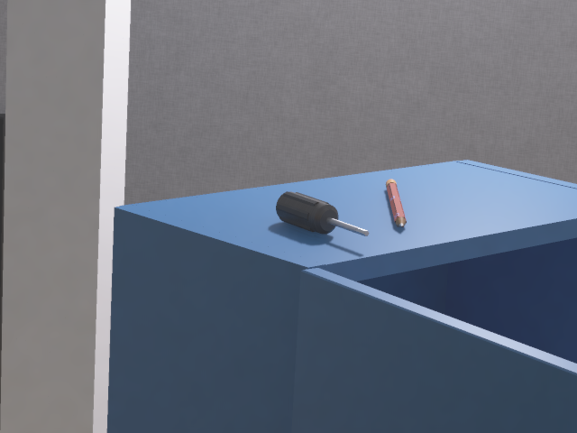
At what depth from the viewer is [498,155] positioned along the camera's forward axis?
395.1 centimetres

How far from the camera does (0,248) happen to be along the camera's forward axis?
396.6 cm

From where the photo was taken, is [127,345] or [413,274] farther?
[413,274]

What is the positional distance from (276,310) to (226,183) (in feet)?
9.650

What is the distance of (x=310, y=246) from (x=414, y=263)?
0.239ft

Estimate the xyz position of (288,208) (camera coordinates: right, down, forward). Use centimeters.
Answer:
(0.0, -0.5, 112.6)

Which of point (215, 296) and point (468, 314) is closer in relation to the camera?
point (215, 296)

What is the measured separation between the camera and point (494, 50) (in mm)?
3895

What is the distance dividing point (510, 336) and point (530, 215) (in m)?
0.207

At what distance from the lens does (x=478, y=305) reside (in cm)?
141.7

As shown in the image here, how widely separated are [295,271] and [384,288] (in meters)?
0.362

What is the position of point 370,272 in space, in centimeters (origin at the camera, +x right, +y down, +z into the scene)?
(5.4, 3.7, 106.4)

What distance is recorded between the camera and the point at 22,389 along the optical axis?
10.709 ft

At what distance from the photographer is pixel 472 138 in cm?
394.3

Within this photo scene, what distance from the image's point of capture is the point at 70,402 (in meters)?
3.122

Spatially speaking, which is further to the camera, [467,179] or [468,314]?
[468,314]

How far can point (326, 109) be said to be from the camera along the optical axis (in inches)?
154.97

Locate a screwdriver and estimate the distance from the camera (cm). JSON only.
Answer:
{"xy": [311, 214], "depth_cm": 110.8}
